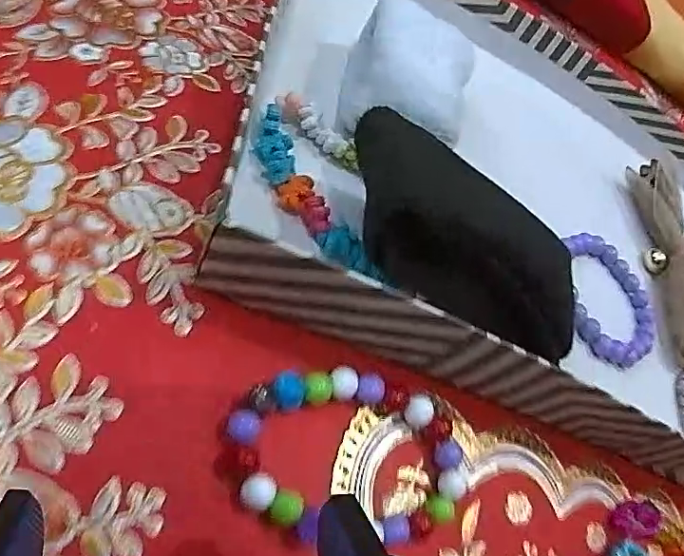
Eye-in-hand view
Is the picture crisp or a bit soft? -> The picture is a bit soft, with fine details looking blurred.
what is distance of the surface at (483, 168) to the camera
Give it in centimetres. Round it. Tell me briefly. -> The surface at (483, 168) appears at a camera distance of 27cm.
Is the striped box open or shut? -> The striped box is open, with its contents in view.
What is the distance between the camera and the striped box at (471, 354) in centimetres? Round it. Use a full sentence. -> The distance between the lens and the striped box at (471, 354) is 18cm.
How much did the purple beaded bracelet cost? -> Can't tell from a photo.
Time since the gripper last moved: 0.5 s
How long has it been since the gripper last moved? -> It has been 0.5 s since the gripper last moved.
